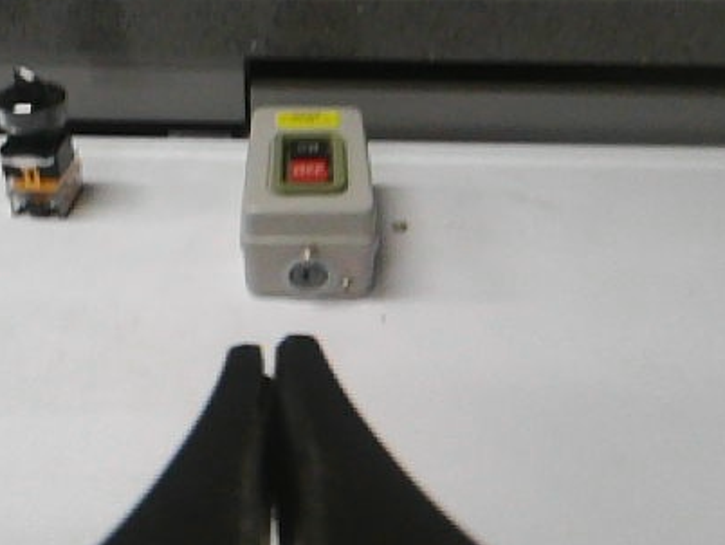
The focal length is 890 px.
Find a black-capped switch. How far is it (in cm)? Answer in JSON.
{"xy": [38, 143], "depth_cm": 43.4}
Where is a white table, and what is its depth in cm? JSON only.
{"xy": [632, 351], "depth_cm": 36.7}
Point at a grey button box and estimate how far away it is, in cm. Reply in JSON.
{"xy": [307, 203], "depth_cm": 37.6}
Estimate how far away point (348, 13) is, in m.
0.48
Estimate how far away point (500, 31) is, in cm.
47.7
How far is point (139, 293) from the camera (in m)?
0.40
